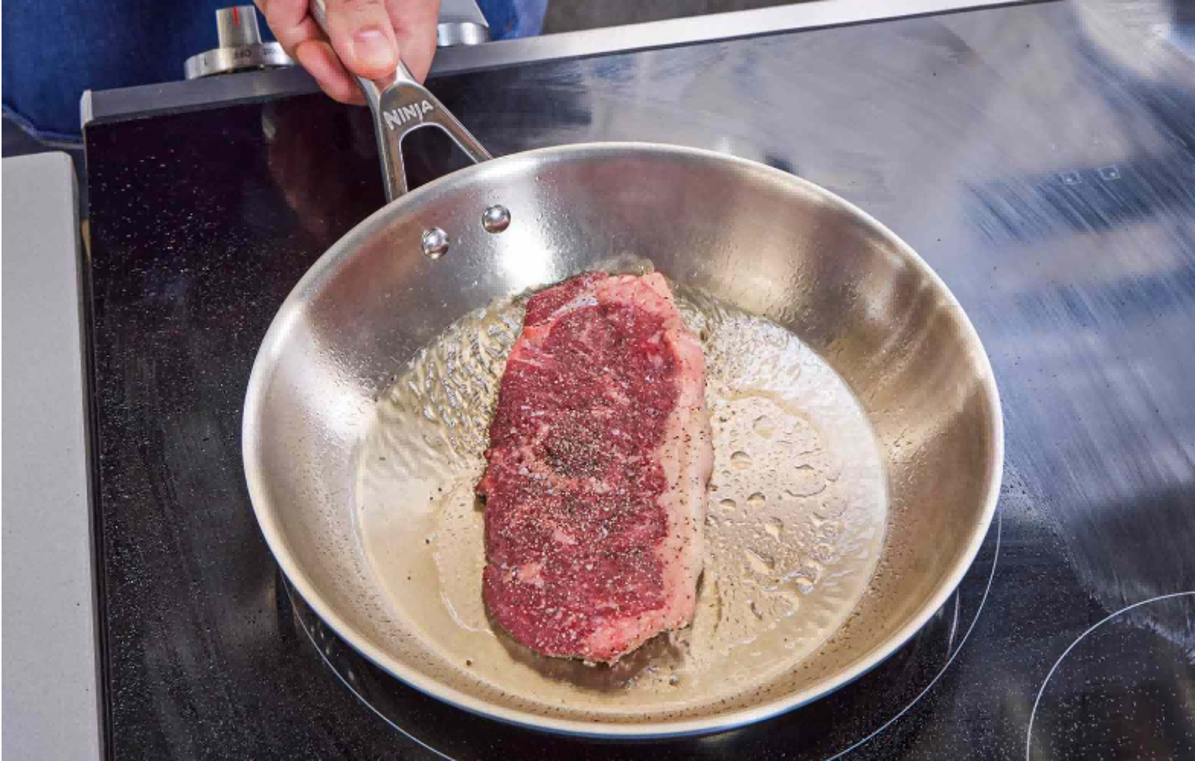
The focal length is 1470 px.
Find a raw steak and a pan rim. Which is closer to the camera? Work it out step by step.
Raw steak: pixel (596, 472), depth ≈ 60.7 cm
Pan rim: pixel (552, 722), depth ≈ 52.0 cm
Depths: 52.0 < 60.7
Closer: pan rim
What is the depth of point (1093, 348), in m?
0.668
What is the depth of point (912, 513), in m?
0.613
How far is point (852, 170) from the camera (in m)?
0.729
